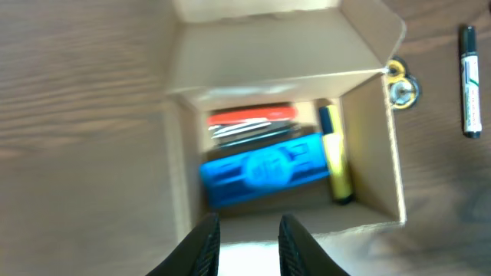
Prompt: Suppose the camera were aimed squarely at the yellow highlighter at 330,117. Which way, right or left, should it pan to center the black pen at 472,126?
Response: right

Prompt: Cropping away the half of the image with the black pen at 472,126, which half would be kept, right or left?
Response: left

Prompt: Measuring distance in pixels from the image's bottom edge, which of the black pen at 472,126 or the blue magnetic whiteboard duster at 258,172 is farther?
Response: the black pen

